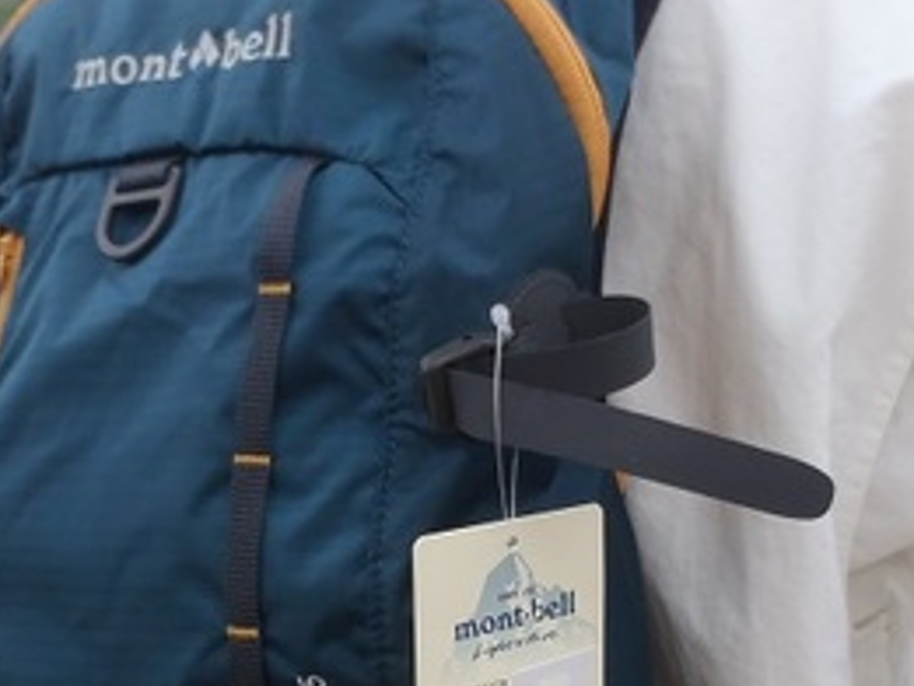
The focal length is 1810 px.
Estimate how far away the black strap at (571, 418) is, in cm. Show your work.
Opposite edges: (421, 383), (832, 482)
Actual span ≈ 12.8 cm
Span in the image = √((832 - 421)² + (482 - 383)²) = 423 px
Depth = focal length · actual span / span in the image = 1810 · 12.8 / 423 = 54.8 cm
